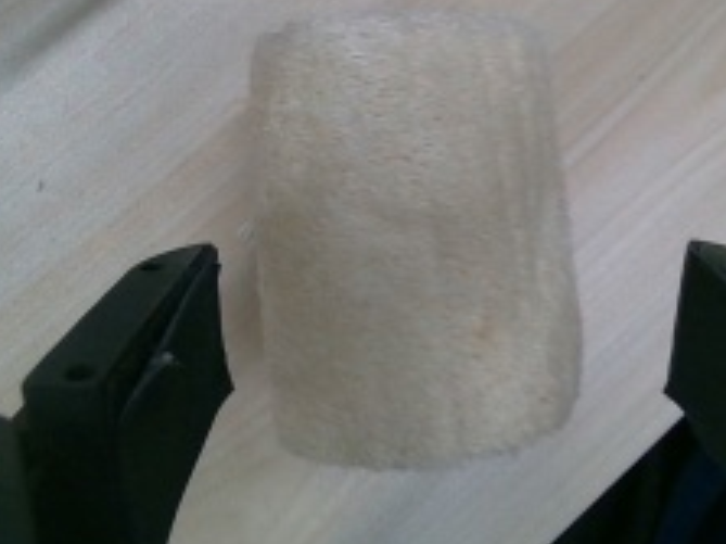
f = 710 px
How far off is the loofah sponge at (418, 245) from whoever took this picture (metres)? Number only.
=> 0.117
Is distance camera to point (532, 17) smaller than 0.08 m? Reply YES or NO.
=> NO
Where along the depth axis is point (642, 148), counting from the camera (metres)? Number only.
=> 0.191
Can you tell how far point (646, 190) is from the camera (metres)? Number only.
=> 0.193
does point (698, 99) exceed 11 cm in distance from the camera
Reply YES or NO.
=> YES
